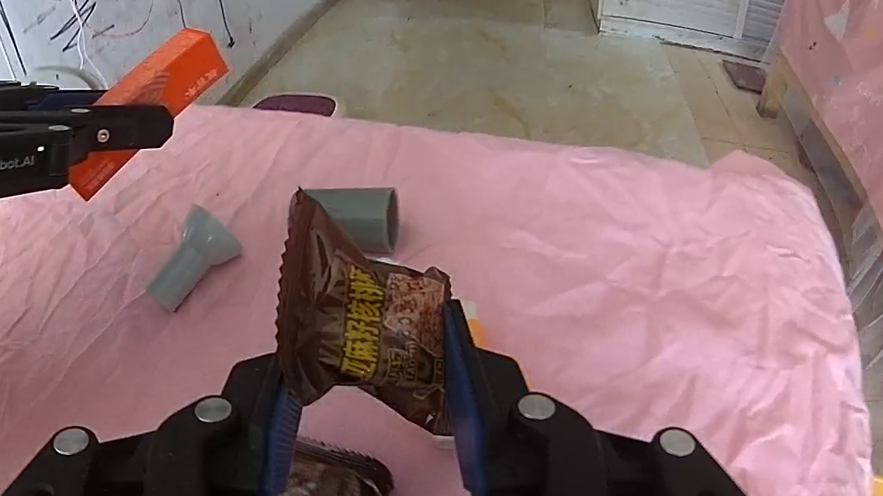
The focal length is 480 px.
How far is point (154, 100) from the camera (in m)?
0.19
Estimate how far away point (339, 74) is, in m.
1.97
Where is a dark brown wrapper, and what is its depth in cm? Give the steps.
Position in the image: (363, 322)
Opposite edges: (279, 302), (441, 320)
Size in pixels = sqrt((441 - 279)^2 + (320 - 302)^2) = 163 px
Physical size ≈ 3.7 cm
Depth = focal length * physical size / size in pixels = 480 * 3.7 / 163 = 10.9 cm
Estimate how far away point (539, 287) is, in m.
0.19
